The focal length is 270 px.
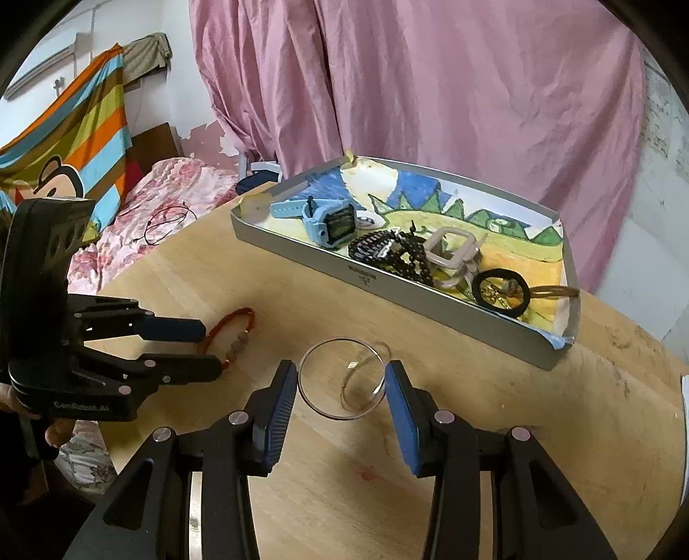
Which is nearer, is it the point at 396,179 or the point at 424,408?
the point at 424,408

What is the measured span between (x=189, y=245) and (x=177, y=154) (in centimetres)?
240.7

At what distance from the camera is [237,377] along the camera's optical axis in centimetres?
16.9

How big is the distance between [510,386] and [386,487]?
0.345 ft

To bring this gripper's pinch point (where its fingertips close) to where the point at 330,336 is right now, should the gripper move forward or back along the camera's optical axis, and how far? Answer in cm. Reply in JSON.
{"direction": "forward", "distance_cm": 6.1}

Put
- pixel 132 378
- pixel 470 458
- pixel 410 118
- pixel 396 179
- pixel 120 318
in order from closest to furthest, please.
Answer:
pixel 470 458
pixel 132 378
pixel 120 318
pixel 396 179
pixel 410 118

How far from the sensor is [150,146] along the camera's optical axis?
1.581m

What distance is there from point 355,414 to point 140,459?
12.1 cm

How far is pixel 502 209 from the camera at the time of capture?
0.970 feet

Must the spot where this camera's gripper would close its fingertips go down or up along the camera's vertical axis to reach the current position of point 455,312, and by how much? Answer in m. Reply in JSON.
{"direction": "up", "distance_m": 0.028}

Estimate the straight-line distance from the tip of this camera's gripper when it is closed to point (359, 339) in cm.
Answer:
5.9

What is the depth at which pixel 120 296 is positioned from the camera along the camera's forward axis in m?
0.244

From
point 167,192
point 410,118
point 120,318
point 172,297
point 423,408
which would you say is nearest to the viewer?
point 423,408

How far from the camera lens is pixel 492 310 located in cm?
16.2

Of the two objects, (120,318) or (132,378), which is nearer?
(132,378)

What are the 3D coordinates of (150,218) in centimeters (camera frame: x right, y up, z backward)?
(-102.1, 44.2, -111.0)

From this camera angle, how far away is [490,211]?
0.302m

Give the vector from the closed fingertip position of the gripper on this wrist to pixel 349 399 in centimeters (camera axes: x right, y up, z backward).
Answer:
(0.4, -2.4, -2.6)

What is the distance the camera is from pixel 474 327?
167 millimetres

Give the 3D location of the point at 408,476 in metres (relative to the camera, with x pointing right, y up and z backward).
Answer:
(0.037, -0.096, -0.118)

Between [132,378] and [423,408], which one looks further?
[132,378]

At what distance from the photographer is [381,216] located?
0.303 metres

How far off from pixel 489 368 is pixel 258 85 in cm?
124.6

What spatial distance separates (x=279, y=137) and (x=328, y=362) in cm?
76.9

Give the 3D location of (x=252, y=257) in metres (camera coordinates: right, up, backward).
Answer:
(-0.093, 0.045, -0.267)

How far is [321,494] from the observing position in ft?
0.375

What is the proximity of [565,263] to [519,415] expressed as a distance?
0.169 m
